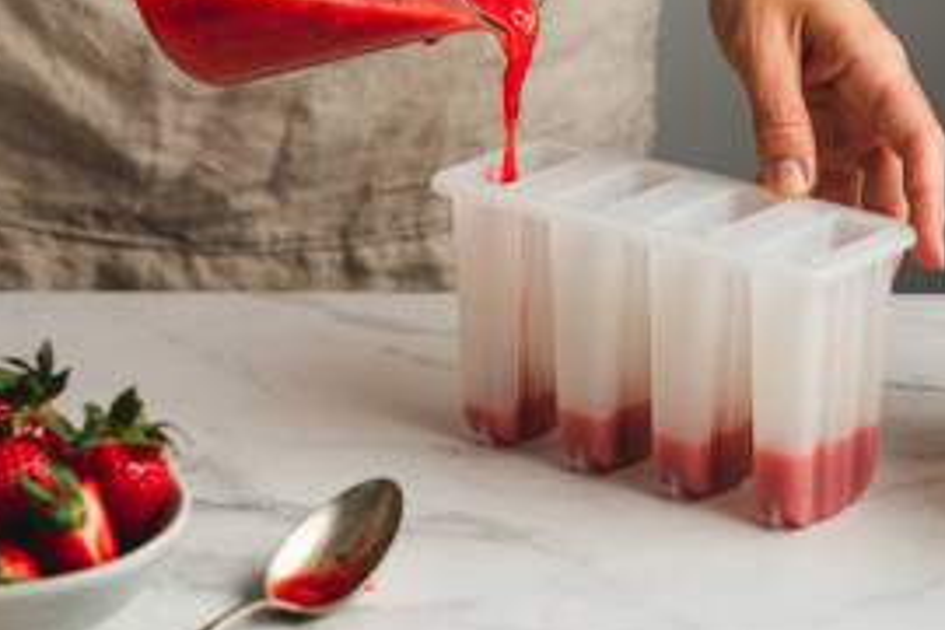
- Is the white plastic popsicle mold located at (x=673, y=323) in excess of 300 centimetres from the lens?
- nope
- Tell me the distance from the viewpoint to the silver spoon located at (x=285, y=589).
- 110.0 centimetres
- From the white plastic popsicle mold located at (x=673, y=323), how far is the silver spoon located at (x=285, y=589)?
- 17.0 centimetres
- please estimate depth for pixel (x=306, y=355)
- 130.4 centimetres
